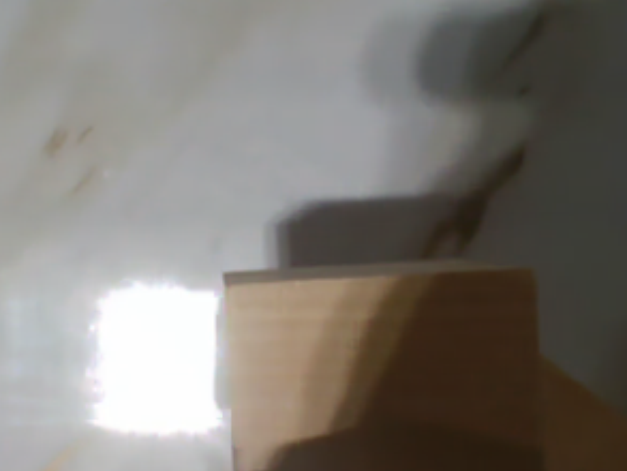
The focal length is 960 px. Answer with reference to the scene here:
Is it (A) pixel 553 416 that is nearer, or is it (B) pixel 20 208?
(A) pixel 553 416

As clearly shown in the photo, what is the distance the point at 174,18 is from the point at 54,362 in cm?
12.7

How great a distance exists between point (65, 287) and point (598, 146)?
0.615 ft

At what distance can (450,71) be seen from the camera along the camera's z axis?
33.8 cm

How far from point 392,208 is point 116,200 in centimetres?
9.5

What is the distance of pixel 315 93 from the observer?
33.6 cm

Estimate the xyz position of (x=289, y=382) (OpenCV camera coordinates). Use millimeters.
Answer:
(-4, 25, 162)

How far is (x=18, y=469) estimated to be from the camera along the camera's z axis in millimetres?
330

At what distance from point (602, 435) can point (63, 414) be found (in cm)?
17.6

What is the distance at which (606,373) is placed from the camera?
13.32 inches

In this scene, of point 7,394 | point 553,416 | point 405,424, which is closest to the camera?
point 405,424

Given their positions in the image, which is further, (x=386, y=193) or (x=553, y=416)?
(x=386, y=193)

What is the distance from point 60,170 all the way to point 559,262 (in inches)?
6.84

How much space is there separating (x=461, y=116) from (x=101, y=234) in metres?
0.129

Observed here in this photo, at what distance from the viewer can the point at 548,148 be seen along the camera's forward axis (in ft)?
1.111

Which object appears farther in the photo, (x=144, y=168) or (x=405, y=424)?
(x=144, y=168)

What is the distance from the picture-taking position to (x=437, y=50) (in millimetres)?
338

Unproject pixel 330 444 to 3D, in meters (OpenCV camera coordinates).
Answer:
(0.003, 0.035, 0.161)

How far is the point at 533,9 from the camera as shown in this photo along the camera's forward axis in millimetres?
339

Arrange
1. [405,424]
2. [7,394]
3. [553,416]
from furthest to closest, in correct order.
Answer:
[7,394], [553,416], [405,424]

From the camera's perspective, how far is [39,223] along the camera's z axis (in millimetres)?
332

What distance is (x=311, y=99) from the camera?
1.103 ft

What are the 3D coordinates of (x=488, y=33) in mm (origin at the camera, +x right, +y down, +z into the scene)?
(58, -68, 339)
